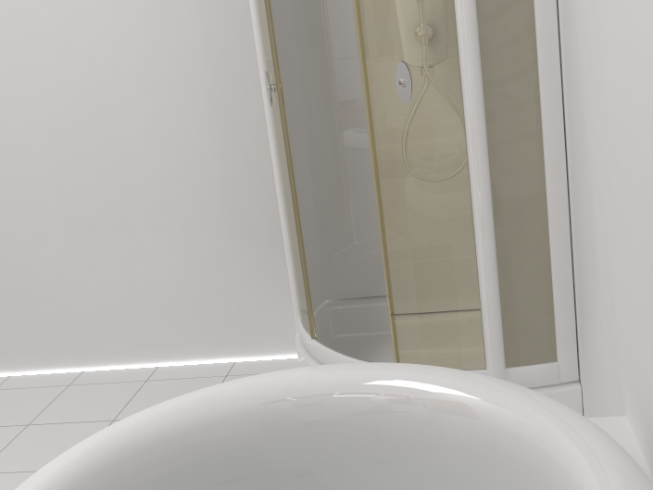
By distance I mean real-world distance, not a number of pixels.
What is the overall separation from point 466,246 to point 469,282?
4.0 inches

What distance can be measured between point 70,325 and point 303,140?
1.29 m

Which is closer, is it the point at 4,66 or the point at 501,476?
the point at 501,476

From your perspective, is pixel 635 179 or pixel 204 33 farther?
pixel 204 33

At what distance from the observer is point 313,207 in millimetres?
3150

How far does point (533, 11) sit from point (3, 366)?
2.69 meters

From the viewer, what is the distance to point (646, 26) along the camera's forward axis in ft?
3.66

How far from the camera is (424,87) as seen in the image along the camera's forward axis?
2114 millimetres

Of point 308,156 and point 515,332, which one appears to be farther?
point 308,156

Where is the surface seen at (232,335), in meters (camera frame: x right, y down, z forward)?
(-0.38, 0.37, 3.38)

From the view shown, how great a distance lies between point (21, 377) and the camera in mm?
3545

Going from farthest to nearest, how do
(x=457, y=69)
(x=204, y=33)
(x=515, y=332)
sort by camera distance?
(x=204, y=33), (x=515, y=332), (x=457, y=69)

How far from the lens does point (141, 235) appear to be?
10.9 feet

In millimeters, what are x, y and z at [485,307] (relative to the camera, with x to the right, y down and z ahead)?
(432, 171, 2223)

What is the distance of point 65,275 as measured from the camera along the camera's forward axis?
342 centimetres

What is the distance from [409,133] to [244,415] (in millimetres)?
955

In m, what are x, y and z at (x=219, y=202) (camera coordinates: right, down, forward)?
(-0.42, -0.17, 3.24)

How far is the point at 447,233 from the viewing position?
7.25ft

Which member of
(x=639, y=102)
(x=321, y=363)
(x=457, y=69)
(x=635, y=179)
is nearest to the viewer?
(x=639, y=102)

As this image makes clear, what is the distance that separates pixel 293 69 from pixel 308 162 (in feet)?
1.15

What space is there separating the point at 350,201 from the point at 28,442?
144cm

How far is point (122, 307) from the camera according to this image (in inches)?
135

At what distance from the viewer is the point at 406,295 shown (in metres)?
2.30
